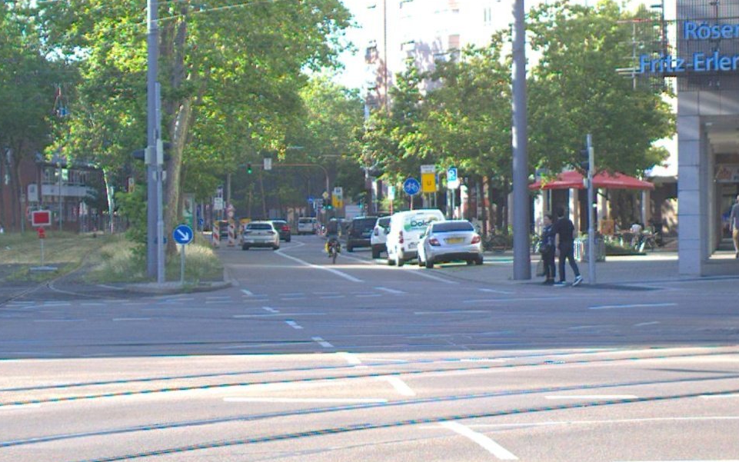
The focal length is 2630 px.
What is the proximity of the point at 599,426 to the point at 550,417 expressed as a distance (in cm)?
120

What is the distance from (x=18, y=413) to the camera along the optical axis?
21099 millimetres

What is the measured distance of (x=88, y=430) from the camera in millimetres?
19817

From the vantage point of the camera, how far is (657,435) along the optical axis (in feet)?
60.3

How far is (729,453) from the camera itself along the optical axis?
56.4 feet

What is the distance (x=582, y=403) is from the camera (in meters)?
22.0

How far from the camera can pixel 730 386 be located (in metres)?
23.6

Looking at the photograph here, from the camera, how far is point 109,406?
21.8m

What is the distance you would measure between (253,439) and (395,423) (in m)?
1.48

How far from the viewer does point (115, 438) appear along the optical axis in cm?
1906

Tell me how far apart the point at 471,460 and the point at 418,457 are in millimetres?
421

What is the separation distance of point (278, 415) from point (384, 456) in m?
4.05

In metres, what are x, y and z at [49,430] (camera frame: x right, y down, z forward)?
(-2.41, 1.50, 19.91)

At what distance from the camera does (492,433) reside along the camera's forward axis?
19060mm

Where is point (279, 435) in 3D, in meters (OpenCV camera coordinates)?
(-0.66, 1.48, 19.14)

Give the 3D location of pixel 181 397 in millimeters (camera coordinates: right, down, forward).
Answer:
(-1649, 1451, 23063)
